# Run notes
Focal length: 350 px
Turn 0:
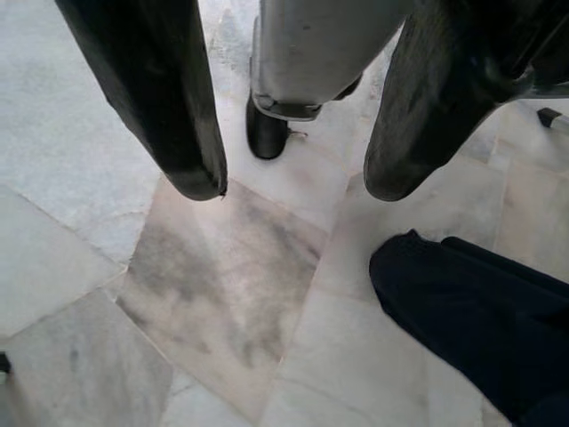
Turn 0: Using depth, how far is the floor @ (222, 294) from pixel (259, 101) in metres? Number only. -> 0.407
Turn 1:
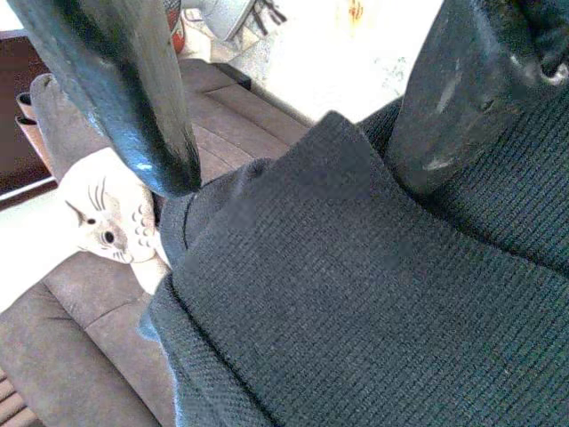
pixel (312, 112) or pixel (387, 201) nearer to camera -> pixel (387, 201)
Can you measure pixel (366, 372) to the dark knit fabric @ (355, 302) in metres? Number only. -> 0.017
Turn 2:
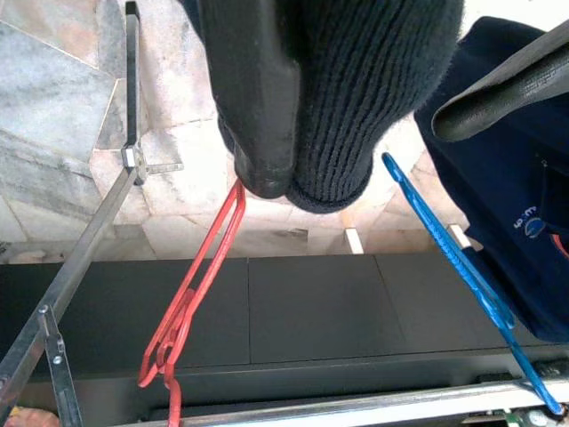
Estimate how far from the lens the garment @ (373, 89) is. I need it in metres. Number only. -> 0.063
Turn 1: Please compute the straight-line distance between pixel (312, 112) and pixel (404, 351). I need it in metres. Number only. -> 0.975
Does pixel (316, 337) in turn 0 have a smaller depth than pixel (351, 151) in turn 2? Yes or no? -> no
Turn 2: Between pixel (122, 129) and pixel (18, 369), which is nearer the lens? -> pixel (18, 369)
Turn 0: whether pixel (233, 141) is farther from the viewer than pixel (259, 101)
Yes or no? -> yes
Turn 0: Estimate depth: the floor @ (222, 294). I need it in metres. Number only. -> 0.617
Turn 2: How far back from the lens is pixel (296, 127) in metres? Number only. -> 0.072
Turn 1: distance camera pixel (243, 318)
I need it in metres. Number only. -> 0.079
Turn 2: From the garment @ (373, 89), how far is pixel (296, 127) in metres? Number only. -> 0.017
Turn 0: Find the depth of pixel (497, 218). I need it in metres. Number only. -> 0.658
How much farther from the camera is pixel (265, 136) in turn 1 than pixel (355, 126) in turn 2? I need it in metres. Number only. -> 0.735
